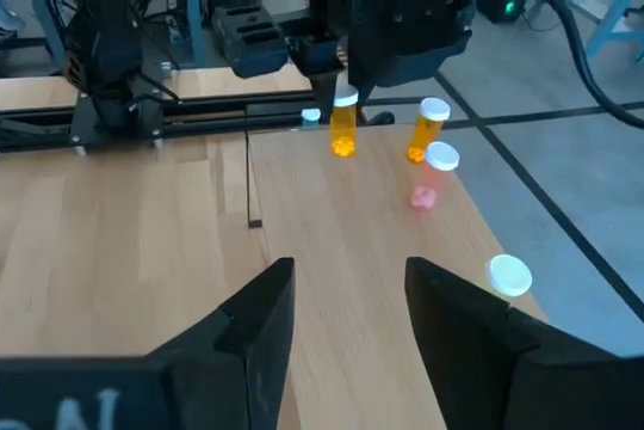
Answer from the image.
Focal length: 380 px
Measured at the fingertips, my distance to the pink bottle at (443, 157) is 22.0 cm.
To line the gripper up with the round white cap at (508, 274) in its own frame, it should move 10.5 cm right and 6.1 cm down.
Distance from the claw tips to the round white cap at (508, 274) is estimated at 16.2 cm.
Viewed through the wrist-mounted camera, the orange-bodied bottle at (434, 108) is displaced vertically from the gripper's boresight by 2.2 cm up.
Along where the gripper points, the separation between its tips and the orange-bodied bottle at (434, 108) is 25.9 cm.
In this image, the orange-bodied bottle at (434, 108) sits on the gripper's right.
